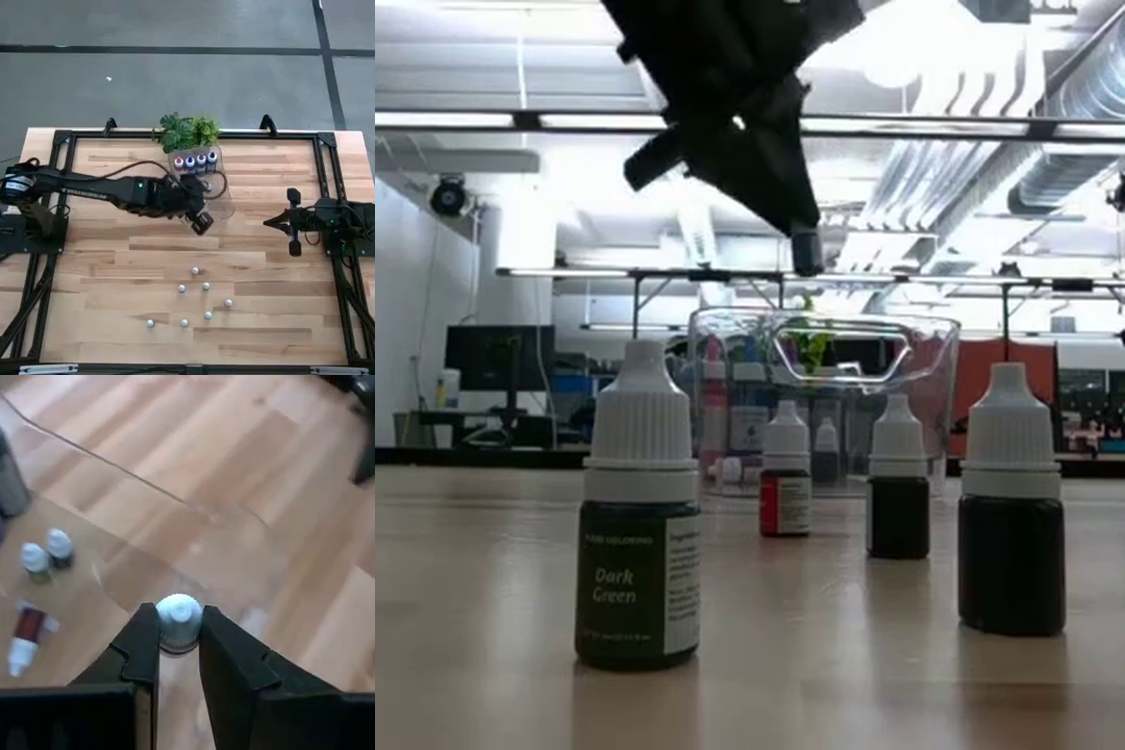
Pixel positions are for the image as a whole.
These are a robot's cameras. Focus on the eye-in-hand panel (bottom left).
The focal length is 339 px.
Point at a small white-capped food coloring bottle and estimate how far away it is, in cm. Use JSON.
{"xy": [179, 623], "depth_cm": 9.5}
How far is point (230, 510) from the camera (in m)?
0.325
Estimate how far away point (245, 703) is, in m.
0.067
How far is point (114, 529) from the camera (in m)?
0.304
